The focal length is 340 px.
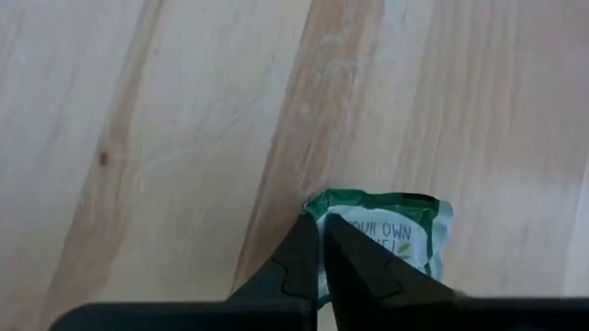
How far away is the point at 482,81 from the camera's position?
11.5 centimetres

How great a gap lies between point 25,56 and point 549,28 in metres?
0.163

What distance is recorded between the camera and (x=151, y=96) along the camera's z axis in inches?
3.34

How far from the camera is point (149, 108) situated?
85 mm

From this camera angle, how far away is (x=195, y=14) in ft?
0.288

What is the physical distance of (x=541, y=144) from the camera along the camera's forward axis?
0.123 meters

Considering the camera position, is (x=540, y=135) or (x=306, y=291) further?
(x=540, y=135)

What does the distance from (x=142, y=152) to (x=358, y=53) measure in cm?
6.7

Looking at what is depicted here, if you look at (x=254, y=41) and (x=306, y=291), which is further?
(x=254, y=41)

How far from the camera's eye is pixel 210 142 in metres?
0.089

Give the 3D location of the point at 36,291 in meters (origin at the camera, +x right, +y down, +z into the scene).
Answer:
(-0.061, 0.030, 0.078)

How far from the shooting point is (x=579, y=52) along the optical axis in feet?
0.420

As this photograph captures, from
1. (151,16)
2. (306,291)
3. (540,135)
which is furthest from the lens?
(540,135)

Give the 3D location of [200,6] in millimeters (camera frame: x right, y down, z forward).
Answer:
(-25, -42, 88)

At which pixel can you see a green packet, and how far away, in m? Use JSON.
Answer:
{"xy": [392, 225], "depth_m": 0.100}

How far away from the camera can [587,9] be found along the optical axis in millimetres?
129

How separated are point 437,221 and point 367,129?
3.5 centimetres
